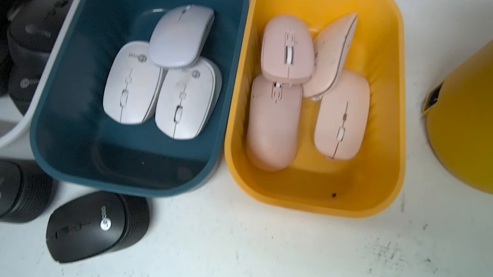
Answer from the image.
The width of the black mouse @ column 100, row 223 is 5.5 centimeters.
In this photo, of the yellow box @ column 354, row 188 and the black mouse @ column 100, row 223, the more distant one is the yellow box.
